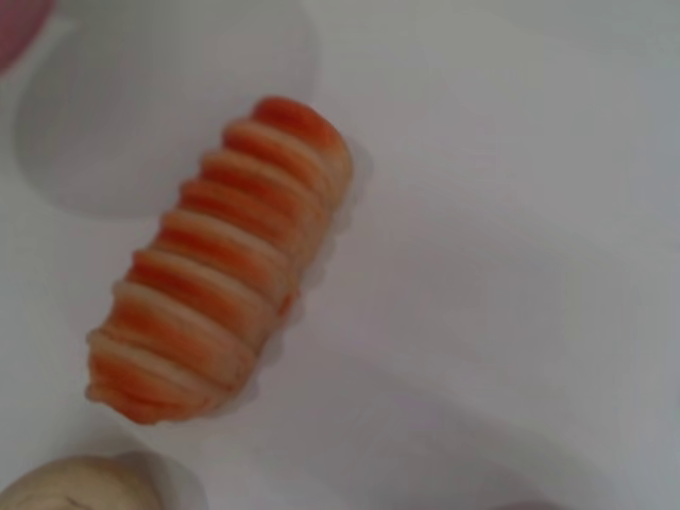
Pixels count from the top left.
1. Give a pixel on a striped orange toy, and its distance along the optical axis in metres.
(213, 277), 0.220 metres
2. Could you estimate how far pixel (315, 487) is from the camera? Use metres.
roughly 0.240 metres
